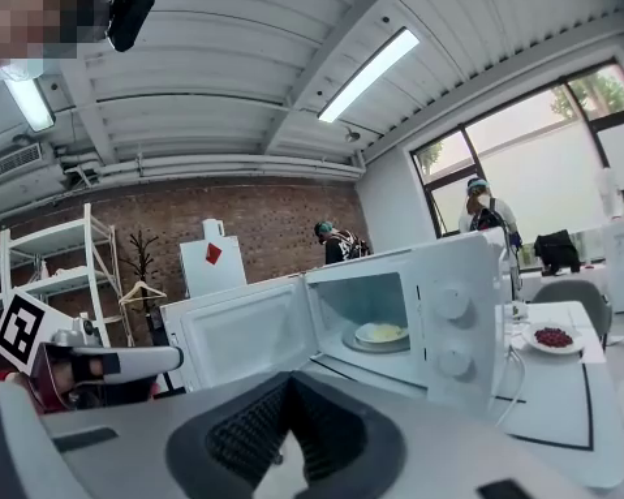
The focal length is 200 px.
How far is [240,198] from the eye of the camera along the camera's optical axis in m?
2.438

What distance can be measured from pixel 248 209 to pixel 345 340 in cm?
233.7

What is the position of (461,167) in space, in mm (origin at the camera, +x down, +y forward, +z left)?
(-1168, 2345, -2064)

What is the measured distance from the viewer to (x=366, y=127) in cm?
264.8

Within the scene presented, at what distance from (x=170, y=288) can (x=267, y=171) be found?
190.9 cm

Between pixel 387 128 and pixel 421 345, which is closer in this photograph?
pixel 421 345

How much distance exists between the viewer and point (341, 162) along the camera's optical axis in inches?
133.73

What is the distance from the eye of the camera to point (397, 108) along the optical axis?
91.62 inches

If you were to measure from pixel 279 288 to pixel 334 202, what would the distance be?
9.841 ft

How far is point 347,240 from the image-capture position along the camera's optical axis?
6.392 ft

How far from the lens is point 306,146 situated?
2.816 metres

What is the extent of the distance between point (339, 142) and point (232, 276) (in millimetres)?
2559

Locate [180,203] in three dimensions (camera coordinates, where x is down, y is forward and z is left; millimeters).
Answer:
(-579, 2019, 1531)

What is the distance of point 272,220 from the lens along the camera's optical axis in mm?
2617

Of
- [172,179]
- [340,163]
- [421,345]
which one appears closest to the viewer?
[421,345]

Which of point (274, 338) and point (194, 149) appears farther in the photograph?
point (194, 149)

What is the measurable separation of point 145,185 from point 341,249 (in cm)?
236.5

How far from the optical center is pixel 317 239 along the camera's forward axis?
293.1cm

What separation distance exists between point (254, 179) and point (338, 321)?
252.9 cm

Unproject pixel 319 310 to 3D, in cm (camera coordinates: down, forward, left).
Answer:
(16.4, 51.0, -2.3)

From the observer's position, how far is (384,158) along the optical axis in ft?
10.102

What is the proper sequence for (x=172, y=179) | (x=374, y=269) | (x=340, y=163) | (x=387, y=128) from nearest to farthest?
(x=374, y=269)
(x=172, y=179)
(x=387, y=128)
(x=340, y=163)

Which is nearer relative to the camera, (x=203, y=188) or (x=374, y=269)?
(x=374, y=269)
